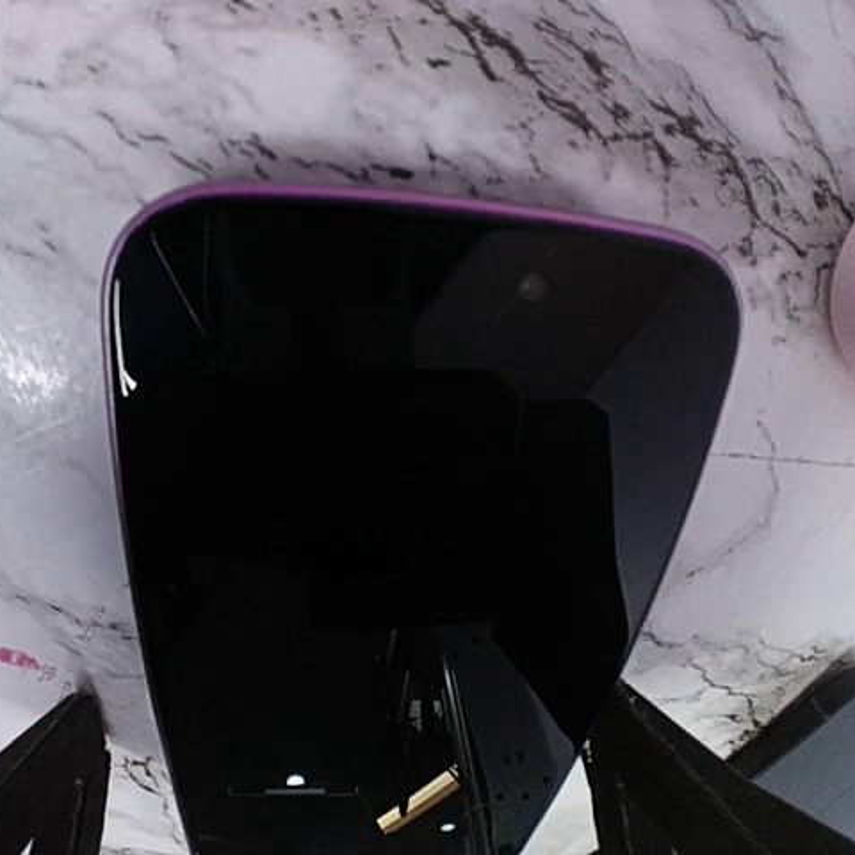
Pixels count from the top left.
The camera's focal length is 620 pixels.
Input: What left-right and up-down translation of the end effector aligns it with the phone at 412,517, leaving depth alone (cm)?
Output: Right by 0.8 centimeters, up by 4.4 centimeters
